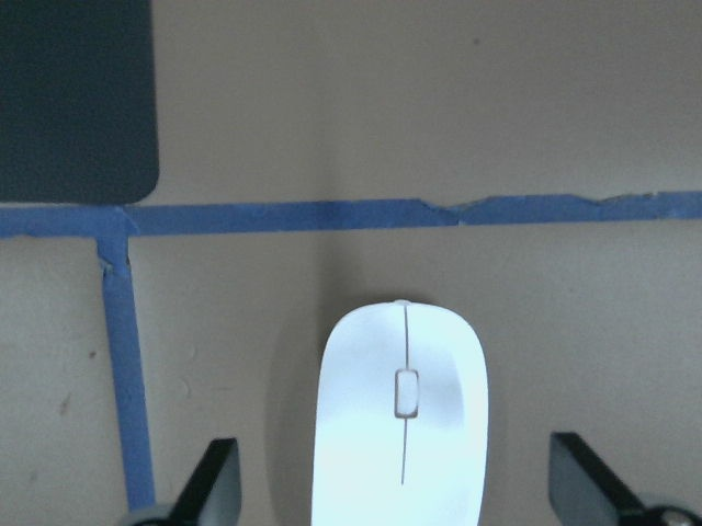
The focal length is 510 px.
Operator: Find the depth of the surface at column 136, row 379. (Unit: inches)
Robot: The z-distance from the camera to the surface at column 136, row 379 is 7.0 inches.
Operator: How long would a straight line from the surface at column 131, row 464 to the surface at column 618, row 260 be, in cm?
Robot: The 3D distance between the surface at column 131, row 464 and the surface at column 618, row 260 comes to 18.9 centimetres.
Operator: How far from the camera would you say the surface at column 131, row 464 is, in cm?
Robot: The camera sees the surface at column 131, row 464 at a depth of 18.3 centimetres.
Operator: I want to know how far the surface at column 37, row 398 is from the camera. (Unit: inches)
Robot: The surface at column 37, row 398 appears at a camera distance of 6.9 inches.
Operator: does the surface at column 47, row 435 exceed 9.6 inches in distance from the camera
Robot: No
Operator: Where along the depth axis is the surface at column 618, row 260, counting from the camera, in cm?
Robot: Along the camera's viewing axis, the surface at column 618, row 260 is 18.1 centimetres out.
